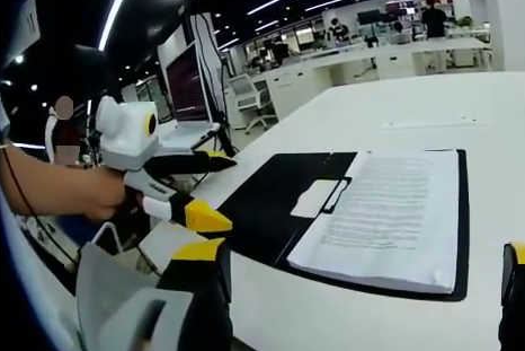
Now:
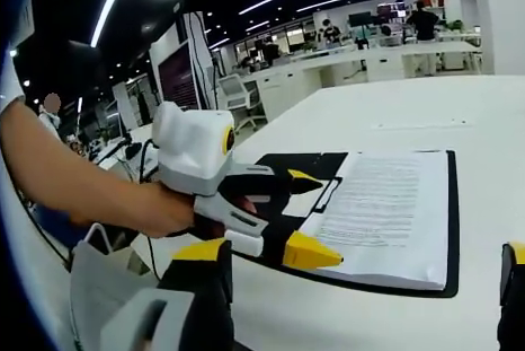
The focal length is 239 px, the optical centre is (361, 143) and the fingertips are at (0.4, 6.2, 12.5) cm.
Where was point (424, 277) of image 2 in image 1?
[432, 280]
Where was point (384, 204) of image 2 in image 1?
[393, 205]
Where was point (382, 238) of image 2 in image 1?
[391, 240]
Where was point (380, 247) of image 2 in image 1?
[388, 249]
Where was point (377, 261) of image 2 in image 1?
[386, 263]
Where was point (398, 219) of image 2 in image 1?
[407, 220]
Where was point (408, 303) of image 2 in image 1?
[415, 306]
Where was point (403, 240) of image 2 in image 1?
[412, 242]
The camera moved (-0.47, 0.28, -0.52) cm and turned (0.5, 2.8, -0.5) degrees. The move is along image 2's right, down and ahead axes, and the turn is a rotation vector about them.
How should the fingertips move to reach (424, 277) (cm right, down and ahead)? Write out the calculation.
Match in image 1: (432, 280)
Lens distortion: too large to triangulate
Estimated depth: about 22.3 cm
Right of the camera: about 6.8 cm
Down from the camera: about 14.5 cm
Offset = (right, down, depth) - fingertips = (6.8, 14.5, 22.3) - (0.4, 6.2, 12.5) = (6.4, 8.3, 9.8) cm
If I closed now, would that point be between the fingertips? no
